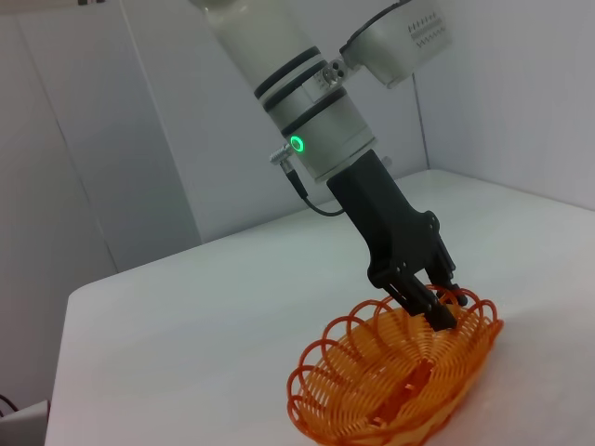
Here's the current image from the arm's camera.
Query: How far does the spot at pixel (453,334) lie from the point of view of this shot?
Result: ~0.43 m.
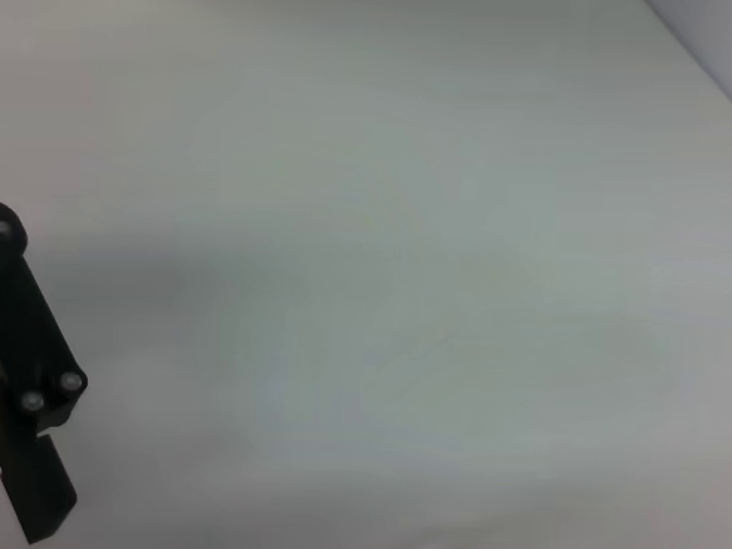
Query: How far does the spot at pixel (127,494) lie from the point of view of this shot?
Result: ~0.31 m.
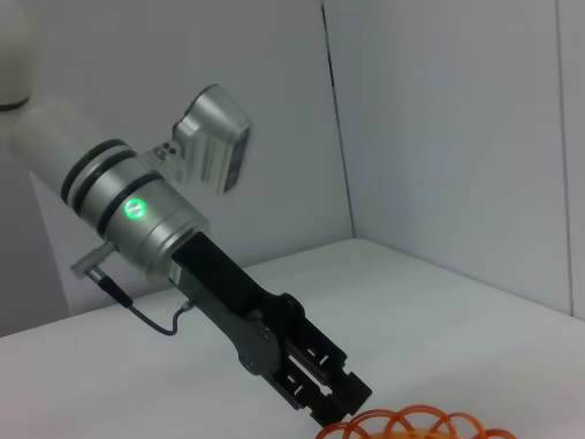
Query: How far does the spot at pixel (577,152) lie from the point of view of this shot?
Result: ~0.57 m.
